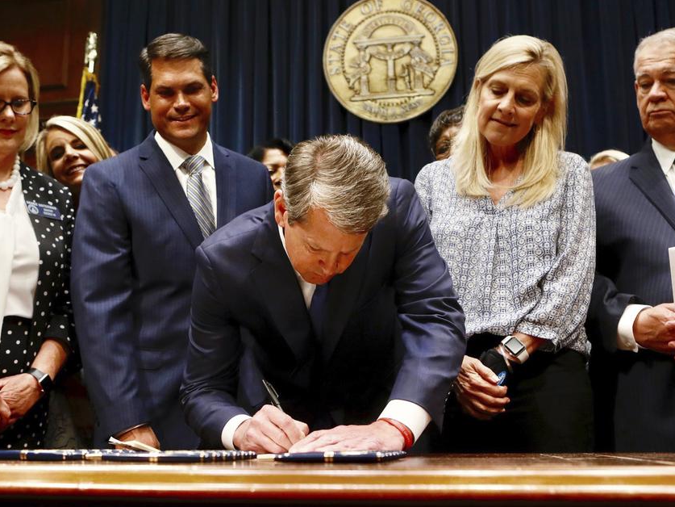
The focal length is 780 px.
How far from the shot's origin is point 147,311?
2294 mm

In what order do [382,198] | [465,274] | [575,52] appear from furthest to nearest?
[575,52]
[465,274]
[382,198]

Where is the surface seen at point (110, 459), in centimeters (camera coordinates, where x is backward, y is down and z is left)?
(-127, 33, 37)

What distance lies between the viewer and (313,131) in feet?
16.1

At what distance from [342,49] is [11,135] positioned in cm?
285

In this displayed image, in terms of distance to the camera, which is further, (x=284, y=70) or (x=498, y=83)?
(x=284, y=70)

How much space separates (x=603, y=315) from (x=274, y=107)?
315cm

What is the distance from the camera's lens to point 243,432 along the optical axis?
167cm

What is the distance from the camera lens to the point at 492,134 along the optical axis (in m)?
2.33

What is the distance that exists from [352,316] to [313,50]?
3.38m

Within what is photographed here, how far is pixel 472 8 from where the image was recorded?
4769 mm

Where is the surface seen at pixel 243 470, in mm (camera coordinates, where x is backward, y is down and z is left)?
(-1016, 282, 123)

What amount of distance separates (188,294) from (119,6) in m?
3.60

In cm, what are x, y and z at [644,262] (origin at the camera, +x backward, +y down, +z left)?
(-230, 3, -90)

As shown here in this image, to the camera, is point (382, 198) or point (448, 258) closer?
point (382, 198)

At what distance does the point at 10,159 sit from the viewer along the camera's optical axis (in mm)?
2457

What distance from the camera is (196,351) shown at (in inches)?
74.7

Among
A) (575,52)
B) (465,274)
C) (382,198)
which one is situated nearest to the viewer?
(382,198)

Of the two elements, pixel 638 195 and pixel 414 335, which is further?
pixel 638 195

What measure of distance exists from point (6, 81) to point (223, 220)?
782 millimetres

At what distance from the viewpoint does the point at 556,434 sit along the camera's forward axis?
205 centimetres

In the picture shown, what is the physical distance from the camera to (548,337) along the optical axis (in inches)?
81.5

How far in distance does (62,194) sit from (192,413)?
1091mm
